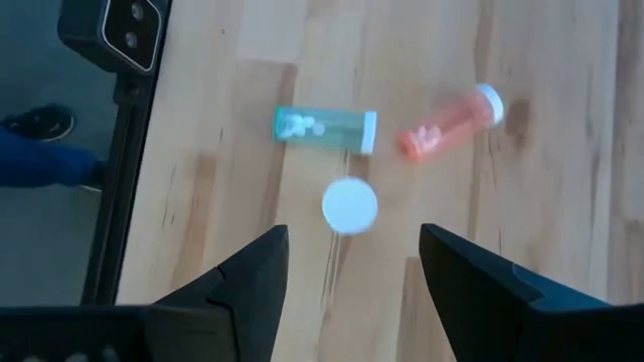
<question>How big is the gap between the gripper tips and the pink bottle?</question>
<answer>151 mm.</answer>
<question>How much does the wrist need to advance for the fingertips to be even with the white cap at (349, 201)?</question>
<answer>47 mm.</answer>
<question>how much left or right till im lined up with the white cap at (349, 201)</question>
<answer>1 mm left.</answer>
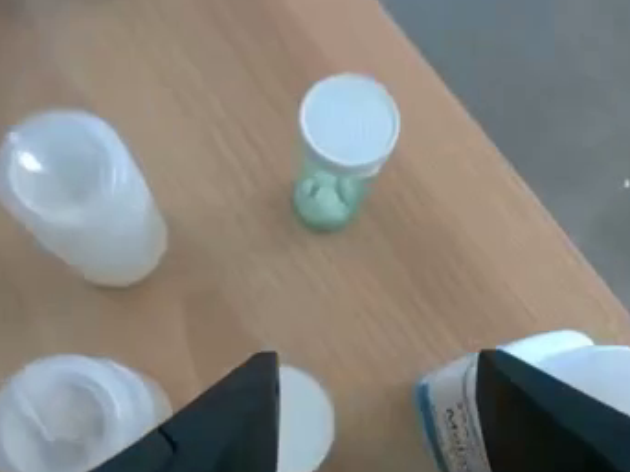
<question>How big is the gap between the gripper tips and the white cap at (349, 116)?</question>
<answer>74 mm.</answer>
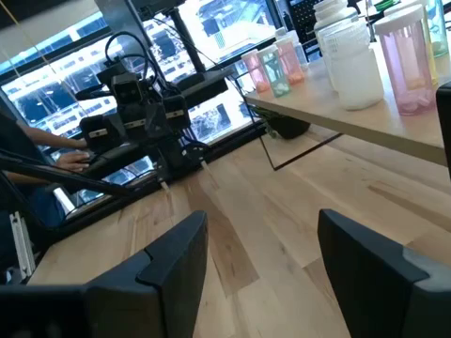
<question>How big is the gap between the gripper tips and the white bottle at (350, 55)?</question>
<answer>171 mm.</answer>
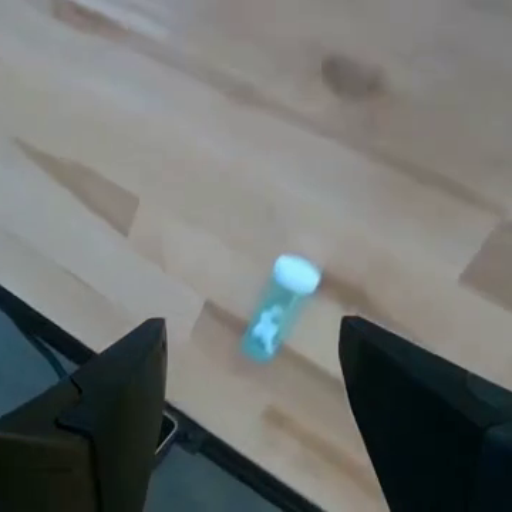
<question>How big is the gap between the gripper tips and the white cap?</question>
<answer>164 mm.</answer>
